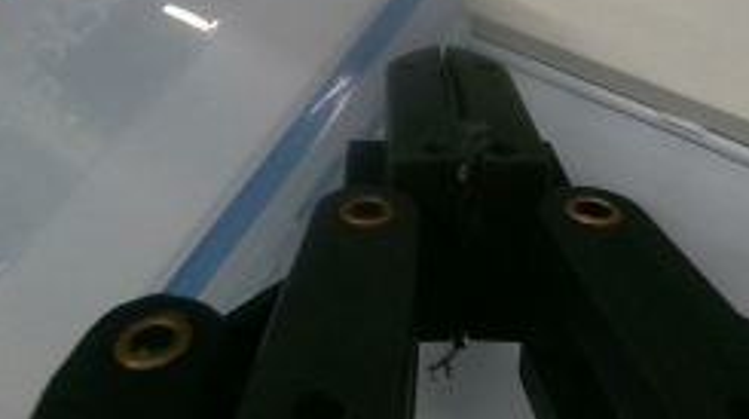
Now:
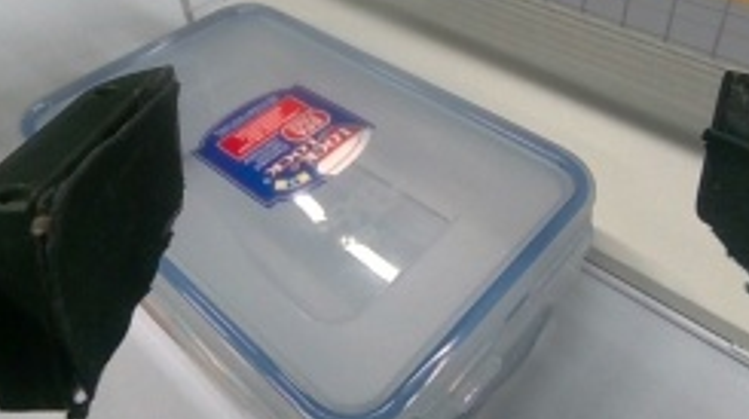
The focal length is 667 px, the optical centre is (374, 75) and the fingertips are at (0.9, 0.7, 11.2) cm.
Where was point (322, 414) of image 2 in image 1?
out of view
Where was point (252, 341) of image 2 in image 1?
out of view
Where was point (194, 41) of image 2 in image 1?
out of view
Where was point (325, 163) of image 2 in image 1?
out of view
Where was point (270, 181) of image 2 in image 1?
out of view
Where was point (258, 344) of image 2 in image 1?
out of view
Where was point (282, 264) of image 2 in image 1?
out of view
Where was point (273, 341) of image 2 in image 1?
out of view
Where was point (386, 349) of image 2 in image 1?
[55, 321]
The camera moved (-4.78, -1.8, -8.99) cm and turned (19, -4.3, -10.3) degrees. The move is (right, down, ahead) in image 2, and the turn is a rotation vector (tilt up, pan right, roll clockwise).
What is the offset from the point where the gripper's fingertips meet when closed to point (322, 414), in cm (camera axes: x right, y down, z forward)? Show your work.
Match in image 1: out of view, so can't triangulate
Depth by eye ≈ 15.5 cm
Right of the camera = (x - centre x) × depth / focal length = (322 - 374) × 15.5 / 667 = -1.2 cm
Down from the camera = (y - centre y) × depth / focal length = (414 - 75) × 15.5 / 667 = 7.9 cm
Offset = (right, down, depth) - fingertips = (-1.2, 7.9, 15.5) - (0.9, 0.7, 11.2) = (-2.1, 7.2, 4.3) cm
Between the fingers? no
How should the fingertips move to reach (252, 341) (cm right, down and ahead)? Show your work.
Match in image 1: out of view, so can't triangulate
Depth by eye ≈ 17.3 cm
Right of the camera = (x - centre x) × depth / focal length = (252 - 374) × 17.3 / 667 = -3.2 cm
Down from the camera = (y - centre y) × depth / focal length = (341 - 75) × 17.3 / 667 = 6.9 cm
Offset = (right, down, depth) - fingertips = (-3.2, 6.9, 17.3) - (0.9, 0.7, 11.2) = (-4.1, 6.2, 6.1) cm
Between the fingers? no
